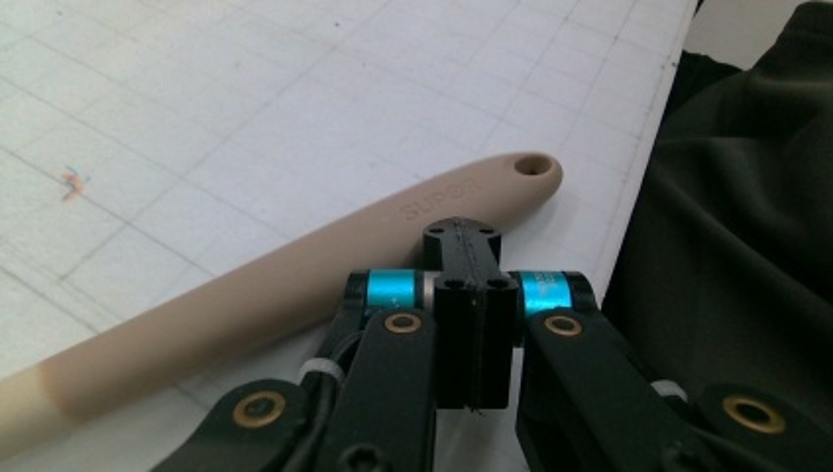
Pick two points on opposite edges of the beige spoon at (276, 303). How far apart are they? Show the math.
Actual size ≈ 1.7 cm
Opposite edges: (256, 260), (292, 335)
Size in the image = √((292 - 256)² + (335 - 260)²) = 83 px
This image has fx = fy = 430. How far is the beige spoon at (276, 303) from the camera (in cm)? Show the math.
Distance = focal length · actual size / size in the image = 430 · 1.7 / 83 = 8.8 cm
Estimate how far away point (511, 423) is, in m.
0.098
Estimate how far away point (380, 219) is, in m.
0.097
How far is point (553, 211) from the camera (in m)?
0.133
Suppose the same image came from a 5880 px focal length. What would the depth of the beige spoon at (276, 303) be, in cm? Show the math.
Distance = focal length · actual size / size in the image = 5880 · 1.7 / 83 = 120.4 cm
